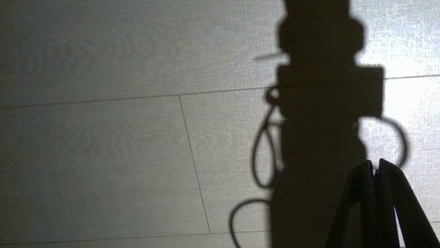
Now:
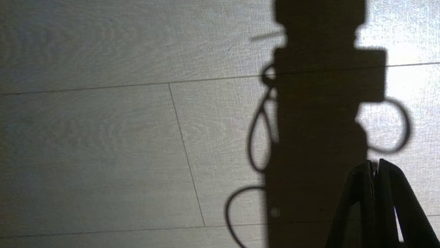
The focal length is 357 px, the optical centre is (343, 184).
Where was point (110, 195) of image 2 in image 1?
[119, 203]
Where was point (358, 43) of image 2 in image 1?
[358, 58]
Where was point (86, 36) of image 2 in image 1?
[103, 52]
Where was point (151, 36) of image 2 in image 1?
[164, 51]
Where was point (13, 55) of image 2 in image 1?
[34, 70]
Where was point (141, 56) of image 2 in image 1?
[154, 69]
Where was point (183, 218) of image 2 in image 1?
[189, 225]
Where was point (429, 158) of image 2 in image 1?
[427, 166]
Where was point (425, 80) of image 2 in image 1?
[422, 92]
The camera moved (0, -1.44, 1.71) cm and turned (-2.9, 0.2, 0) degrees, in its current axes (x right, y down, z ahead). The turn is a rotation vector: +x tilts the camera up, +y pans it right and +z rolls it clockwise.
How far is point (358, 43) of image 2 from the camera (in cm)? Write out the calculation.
Same point in image 1: (358, 58)
Lens distortion: small
Corrected for the turn = (358, 58) rotated by (2.9, -0.2, 0) degrees = (357, 37)
Disparity in y = 37 - 43 = -6 px, too small to triangulate
Depth ≈ 39.6 cm
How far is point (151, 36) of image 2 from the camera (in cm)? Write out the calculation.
Same point in image 1: (164, 51)
Lens distortion: small
Corrected for the turn = (164, 51) rotated by (2.9, -0.2, 0) degrees = (159, 30)
Disparity in x = 159 - 151 = 8 px, too small to triangulate
Depth ≈ 39.8 cm
